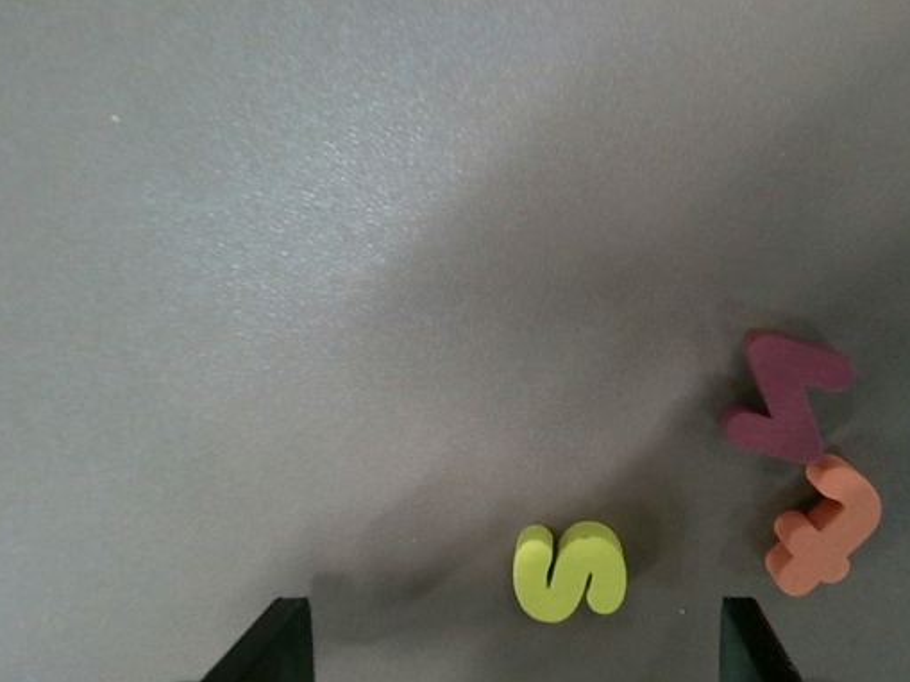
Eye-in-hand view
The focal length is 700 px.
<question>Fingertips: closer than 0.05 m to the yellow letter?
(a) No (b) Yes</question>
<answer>b</answer>
